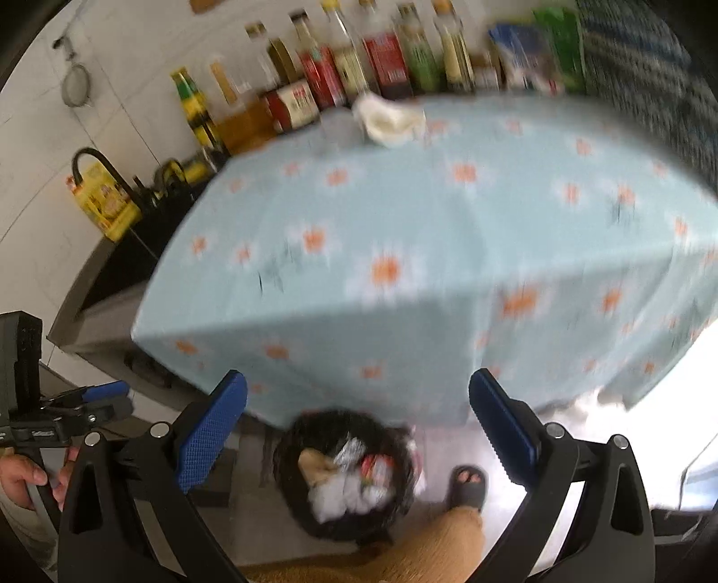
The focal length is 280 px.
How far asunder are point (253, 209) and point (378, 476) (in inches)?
19.30

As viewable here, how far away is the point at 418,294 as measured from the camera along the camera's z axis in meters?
0.166

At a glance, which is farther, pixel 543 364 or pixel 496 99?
pixel 496 99

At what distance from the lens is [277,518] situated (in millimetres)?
767

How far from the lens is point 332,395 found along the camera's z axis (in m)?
0.359

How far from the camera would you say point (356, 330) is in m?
0.200

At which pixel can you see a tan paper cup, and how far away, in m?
(314, 464), 0.450 m

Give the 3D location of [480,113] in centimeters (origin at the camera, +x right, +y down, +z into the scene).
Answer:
(18.5, -27.2, 30.8)

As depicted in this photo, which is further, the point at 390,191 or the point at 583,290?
the point at 390,191

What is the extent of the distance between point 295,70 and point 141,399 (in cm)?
93.3

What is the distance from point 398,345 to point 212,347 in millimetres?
174

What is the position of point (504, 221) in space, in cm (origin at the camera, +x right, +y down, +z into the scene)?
(10.9, -5.6, 17.6)

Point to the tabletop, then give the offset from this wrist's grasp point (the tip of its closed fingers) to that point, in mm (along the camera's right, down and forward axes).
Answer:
(426, 233), offset (50, -82, 60)

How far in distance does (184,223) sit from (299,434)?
0.419m

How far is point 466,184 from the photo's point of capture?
0.693 ft

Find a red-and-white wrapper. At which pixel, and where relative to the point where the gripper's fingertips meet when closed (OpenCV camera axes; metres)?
(375,471), offset (0.036, 0.294, 0.319)

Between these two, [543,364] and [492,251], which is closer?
[492,251]

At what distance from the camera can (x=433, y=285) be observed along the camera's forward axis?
0.536 feet

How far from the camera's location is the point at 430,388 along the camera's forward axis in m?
0.305

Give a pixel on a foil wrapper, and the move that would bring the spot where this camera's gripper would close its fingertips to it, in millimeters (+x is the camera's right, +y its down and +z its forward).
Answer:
[350, 449], offset (-11, 260, 352)

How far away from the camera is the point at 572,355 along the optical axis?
24.7 centimetres
